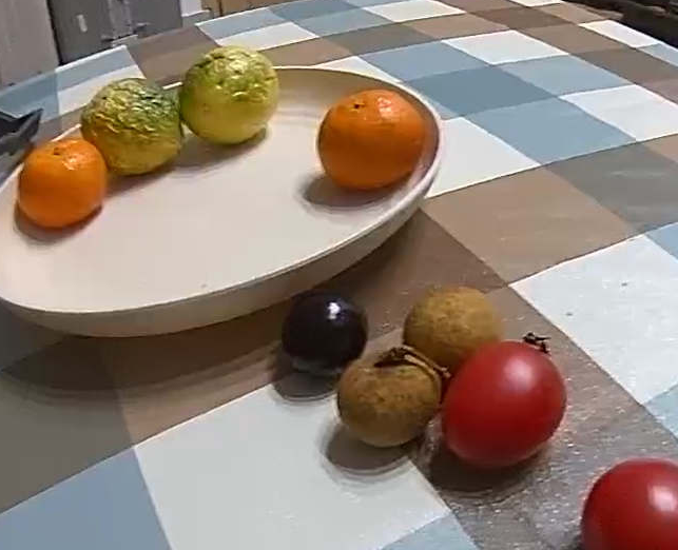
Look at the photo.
The Euclidean distance from the surface at (11, 109) to the surface at (108, 404) measures 0.37 m.
Relative to the camera, the surface at (141, 321) sits at a depth of 0.18 m.
From the lens, the surface at (108, 404) is about 0.19 m away.
Between the surface at (477, 278) and the surface at (362, 318), the lens is nearest to the surface at (362, 318).
The depth of the surface at (564, 527) is 0.14 m.
As the crow flies, the surface at (189, 305) to the surface at (564, 527) is 0.12 m.
Comparing how far the surface at (189, 305) and the surface at (11, 109) are from the camera, the farther is the surface at (11, 109).
The 3D distance between the surface at (362, 318) and the surface at (477, 278) comes to 0.05 m.
